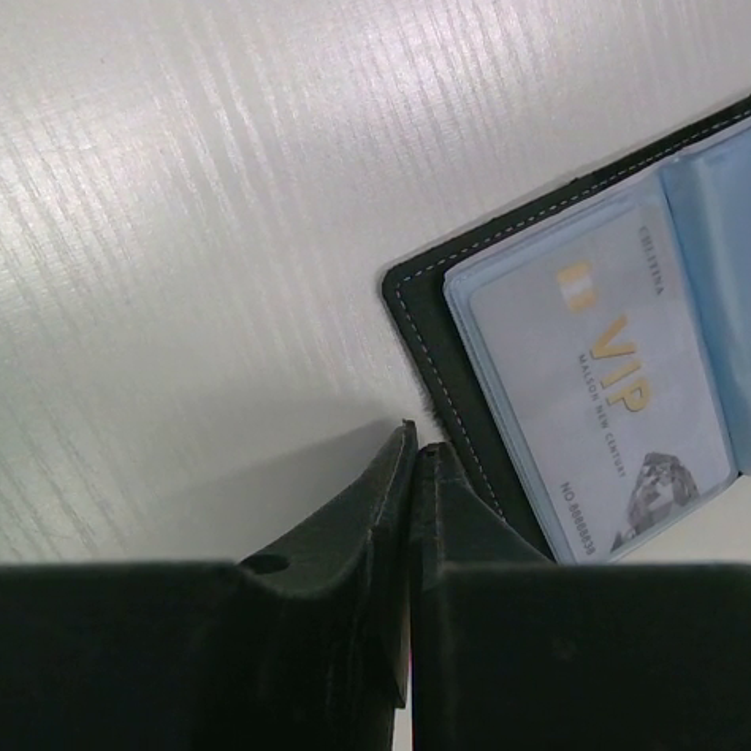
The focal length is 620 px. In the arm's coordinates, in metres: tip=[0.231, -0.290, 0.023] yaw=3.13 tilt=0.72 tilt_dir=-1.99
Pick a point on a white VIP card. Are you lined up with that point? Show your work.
White VIP card: at (575, 316)
Spot straight below the gripper: (412, 445)
Error right in the picture: about 0.038 m
Error up in the picture: about 0.032 m
Picture right, in the arm's axes = (cos(yaw), sin(yaw)) = (cos(3.13), sin(3.13)) = (-1.000, 0.012)
Picture up, in the arm's axes = (-sin(yaw), cos(yaw)) = (-0.012, -1.000)
Move = error right * picture right + error up * picture up = 0.038 * (-1.000, 0.012) + 0.032 * (-0.012, -1.000) = (-0.038, -0.032) m
Target = tip + move = (0.231, -0.290) + (-0.038, -0.032) = (0.193, -0.322) m
Length of the move = sqrt((-0.038)^2 + (-0.032)^2) = 0.050 m
Lined up (within 0.02 m)? 0.050 >= 0.02, so no
